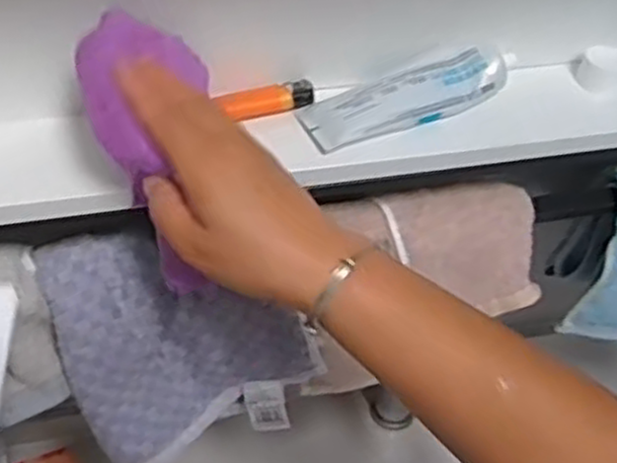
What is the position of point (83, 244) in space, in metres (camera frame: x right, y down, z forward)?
(-0.152, 0.009, 0.517)

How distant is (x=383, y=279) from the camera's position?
1.295 feet

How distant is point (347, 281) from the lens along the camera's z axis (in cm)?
39.0

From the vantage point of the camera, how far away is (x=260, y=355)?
1.896 ft

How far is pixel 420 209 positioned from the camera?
1.822ft

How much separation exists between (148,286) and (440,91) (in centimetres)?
23.9

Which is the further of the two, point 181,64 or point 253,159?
point 181,64

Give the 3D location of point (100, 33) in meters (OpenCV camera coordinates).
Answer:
(-0.119, -0.113, 0.447)

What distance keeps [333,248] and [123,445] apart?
268 millimetres

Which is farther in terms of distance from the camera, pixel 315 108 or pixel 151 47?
pixel 315 108

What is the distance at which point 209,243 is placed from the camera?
39.5 cm

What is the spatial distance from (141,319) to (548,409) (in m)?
0.28

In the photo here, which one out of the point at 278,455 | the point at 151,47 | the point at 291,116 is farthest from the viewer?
the point at 278,455

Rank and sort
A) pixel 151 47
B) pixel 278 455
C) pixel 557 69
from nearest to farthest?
pixel 151 47 → pixel 557 69 → pixel 278 455

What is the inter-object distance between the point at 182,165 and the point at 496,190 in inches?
10.29

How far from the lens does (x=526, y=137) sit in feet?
1.93

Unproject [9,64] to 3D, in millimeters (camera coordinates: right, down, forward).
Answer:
(-227, -125, 589)

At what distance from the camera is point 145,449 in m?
0.56

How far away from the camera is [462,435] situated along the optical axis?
15.49 inches

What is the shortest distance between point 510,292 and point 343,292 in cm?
21.0

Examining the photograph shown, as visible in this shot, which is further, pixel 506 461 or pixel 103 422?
pixel 103 422

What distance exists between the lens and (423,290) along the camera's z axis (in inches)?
15.79

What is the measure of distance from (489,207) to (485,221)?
0.46 inches
